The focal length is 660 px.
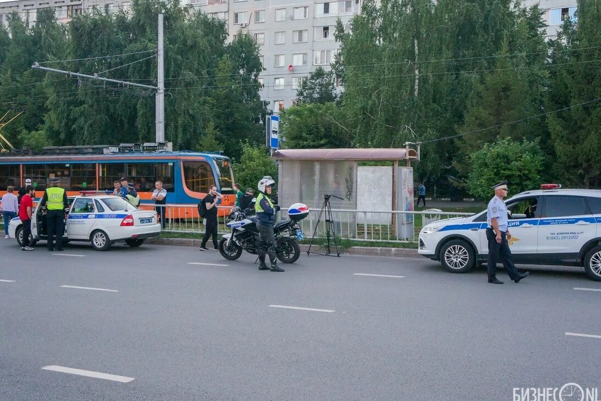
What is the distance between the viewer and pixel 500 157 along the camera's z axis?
2738 cm

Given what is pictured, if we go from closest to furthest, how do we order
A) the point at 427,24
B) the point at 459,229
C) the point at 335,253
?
1. the point at 459,229
2. the point at 335,253
3. the point at 427,24

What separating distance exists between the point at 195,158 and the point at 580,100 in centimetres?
1747

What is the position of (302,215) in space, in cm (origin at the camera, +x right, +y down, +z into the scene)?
(4, 33, 1456)

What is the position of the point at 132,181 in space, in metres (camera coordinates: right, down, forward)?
(-6.94, -0.76, 27.09)

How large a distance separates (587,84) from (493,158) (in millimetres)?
6419

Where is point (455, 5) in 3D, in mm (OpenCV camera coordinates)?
(9287, -11661, 39220)

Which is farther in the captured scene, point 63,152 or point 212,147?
point 212,147

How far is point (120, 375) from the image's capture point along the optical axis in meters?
5.96

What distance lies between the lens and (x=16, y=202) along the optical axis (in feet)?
69.0

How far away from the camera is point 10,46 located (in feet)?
215

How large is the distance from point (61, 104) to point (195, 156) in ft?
60.0

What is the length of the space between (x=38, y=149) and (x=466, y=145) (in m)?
21.7

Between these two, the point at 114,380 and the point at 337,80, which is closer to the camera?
the point at 114,380

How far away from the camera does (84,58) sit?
40181 millimetres

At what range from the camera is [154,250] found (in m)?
17.6

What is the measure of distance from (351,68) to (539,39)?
1315 cm

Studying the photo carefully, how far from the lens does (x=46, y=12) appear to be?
2670 inches

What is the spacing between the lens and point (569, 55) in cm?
3166

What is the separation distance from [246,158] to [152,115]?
6796 millimetres

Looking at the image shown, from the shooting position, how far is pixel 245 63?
221 feet

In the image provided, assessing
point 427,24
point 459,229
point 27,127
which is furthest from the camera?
point 27,127

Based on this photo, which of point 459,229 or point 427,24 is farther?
point 427,24
